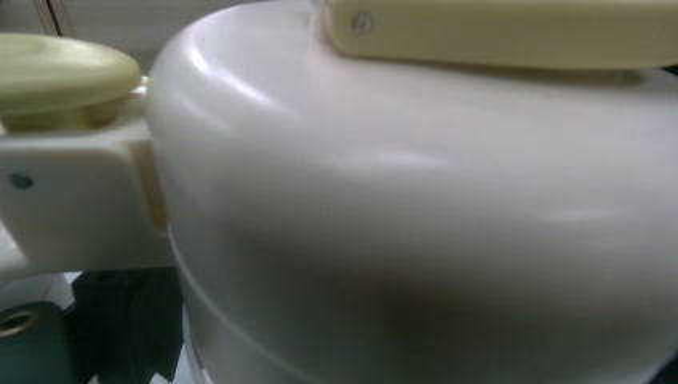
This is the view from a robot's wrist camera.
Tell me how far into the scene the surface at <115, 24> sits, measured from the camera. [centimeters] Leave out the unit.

112.9

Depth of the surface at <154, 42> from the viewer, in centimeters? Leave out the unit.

121.6

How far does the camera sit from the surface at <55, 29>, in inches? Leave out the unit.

41.1

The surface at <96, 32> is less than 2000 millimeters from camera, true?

yes

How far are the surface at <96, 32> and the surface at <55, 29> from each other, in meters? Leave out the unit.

0.104

